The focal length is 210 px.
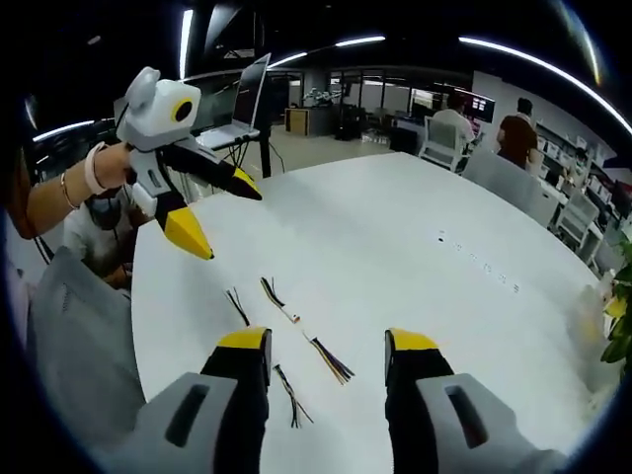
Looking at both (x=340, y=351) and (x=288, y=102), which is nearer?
(x=340, y=351)

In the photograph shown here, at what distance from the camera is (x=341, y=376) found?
196 millimetres

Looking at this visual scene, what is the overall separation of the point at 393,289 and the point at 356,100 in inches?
220.63

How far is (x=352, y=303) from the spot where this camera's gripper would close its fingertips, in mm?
159

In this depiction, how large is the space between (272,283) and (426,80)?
5.316 metres

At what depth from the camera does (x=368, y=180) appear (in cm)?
62.9

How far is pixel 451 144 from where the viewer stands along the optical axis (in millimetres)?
1931

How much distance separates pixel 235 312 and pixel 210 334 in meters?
0.049

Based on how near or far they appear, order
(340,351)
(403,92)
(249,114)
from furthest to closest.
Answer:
(403,92)
(249,114)
(340,351)

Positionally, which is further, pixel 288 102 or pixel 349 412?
pixel 288 102

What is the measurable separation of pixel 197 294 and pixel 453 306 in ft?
1.328

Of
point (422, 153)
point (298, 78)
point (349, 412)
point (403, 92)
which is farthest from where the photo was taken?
point (298, 78)

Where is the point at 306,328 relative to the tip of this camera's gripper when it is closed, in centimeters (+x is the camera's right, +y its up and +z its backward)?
(-3.4, -6.1, -11.9)

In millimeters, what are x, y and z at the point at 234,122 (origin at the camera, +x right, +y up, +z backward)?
(-345, 441, -655)

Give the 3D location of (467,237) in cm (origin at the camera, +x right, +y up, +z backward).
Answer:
(34.3, 0.0, -41.1)

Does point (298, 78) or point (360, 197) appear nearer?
point (360, 197)

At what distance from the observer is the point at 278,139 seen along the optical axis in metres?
4.314

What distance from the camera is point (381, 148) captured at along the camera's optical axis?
403.9 cm

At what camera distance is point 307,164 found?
299.6 cm

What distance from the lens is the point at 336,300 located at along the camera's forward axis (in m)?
0.283

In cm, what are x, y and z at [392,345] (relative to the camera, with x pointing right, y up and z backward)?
(3.2, -5.1, -8.5)

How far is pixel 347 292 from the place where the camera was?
0.294 metres

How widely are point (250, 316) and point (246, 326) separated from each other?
1.6 centimetres

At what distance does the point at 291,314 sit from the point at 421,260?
246 millimetres

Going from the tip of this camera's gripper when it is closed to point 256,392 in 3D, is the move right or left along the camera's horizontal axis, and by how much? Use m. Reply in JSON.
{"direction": "left", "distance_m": 0.037}

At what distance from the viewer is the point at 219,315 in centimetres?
24.9

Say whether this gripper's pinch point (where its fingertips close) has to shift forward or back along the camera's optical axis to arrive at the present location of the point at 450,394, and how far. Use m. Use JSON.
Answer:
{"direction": "back", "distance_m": 0.082}
